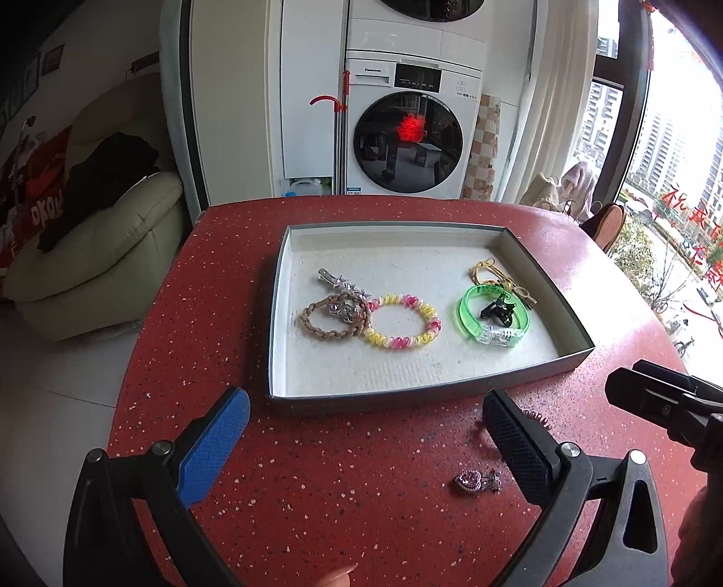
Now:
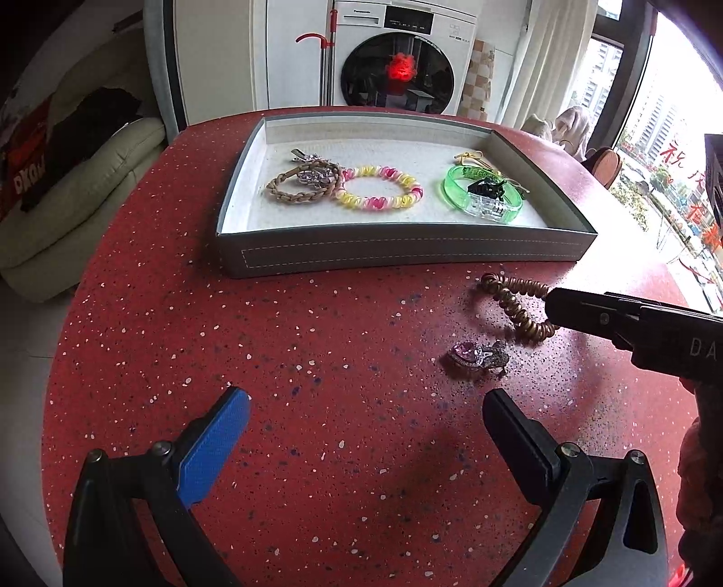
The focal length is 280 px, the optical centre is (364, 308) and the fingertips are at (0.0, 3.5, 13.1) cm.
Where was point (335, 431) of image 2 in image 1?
[371, 538]
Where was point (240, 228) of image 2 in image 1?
[283, 375]
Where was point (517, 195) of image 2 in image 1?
[524, 313]
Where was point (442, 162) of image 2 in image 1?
[457, 275]
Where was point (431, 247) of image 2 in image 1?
[446, 392]
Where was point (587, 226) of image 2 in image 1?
[585, 337]
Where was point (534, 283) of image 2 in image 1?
[533, 411]
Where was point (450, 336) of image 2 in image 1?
[457, 465]
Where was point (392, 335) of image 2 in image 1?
[413, 468]
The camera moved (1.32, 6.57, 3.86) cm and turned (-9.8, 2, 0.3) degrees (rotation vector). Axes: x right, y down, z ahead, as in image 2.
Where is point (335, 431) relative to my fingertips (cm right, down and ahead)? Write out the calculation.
Same point in image 1: (371, 538)
Lens distortion: too large to triangulate
Estimated depth: about 11.7 cm
Right of the camera: about -1.3 cm
Down from the camera: about 5.5 cm
Offset = (right, down, depth) - fingertips = (-1.3, 5.5, 11.7) - (0.0, 3.5, 13.1) = (-1.3, 2.0, -1.4) cm
Would closing now pinch that exact spot? maybe
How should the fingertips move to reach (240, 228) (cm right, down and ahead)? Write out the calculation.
Same point in image 1: (283, 375)
Lens distortion: too large to triangulate
Estimated depth: about 17.2 cm
Right of the camera: about -8.5 cm
Down from the camera: about -5.5 cm
Offset = (right, down, depth) - fingertips = (-8.5, -5.5, 17.2) - (0.0, 3.5, 13.1) = (-8.5, -9.0, 4.1) cm
Would closing now pinch that exact spot? no
